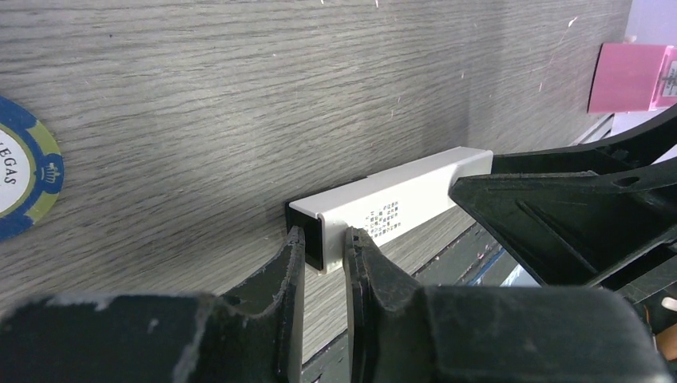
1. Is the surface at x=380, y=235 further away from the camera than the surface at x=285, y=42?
yes
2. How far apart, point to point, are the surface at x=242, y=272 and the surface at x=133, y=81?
8.3cm
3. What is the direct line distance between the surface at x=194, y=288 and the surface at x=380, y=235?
8.3cm
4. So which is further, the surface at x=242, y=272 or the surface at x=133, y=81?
the surface at x=242, y=272
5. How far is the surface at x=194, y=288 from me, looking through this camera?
13.3cm
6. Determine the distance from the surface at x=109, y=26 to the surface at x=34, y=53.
1.9cm
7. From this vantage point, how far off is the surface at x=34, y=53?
8.7cm
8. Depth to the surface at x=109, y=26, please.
9.6cm
